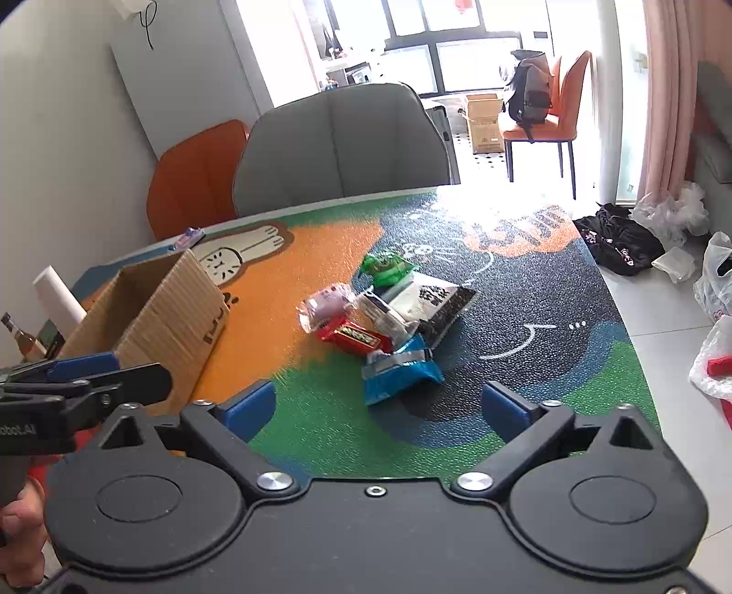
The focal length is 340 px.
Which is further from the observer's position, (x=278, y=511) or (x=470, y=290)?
(x=470, y=290)

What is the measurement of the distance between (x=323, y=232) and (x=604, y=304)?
37.0cm

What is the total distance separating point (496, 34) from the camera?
2.107m

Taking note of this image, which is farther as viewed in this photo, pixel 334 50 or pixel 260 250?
pixel 334 50

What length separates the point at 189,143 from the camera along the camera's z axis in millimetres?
865

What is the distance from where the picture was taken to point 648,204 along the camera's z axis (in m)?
1.268

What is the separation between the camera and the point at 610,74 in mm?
1035

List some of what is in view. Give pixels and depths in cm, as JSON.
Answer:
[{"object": "blue packet", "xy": [399, 371], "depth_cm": 25.0}, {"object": "red bar", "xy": [355, 337], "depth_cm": 29.2}]

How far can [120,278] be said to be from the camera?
354 millimetres

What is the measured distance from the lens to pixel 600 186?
1467 mm

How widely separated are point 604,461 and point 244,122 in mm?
1093

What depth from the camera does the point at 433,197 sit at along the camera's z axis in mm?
476

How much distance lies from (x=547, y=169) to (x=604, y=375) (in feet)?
7.100

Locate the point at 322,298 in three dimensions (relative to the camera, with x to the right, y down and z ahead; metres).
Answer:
(-0.052, -0.003, 0.330)

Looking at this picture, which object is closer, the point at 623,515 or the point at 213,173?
the point at 623,515

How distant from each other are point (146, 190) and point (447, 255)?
1122 millimetres

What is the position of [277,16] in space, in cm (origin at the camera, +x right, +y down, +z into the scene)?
(-32.8, -95.0, 80.0)

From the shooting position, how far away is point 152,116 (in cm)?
84.8
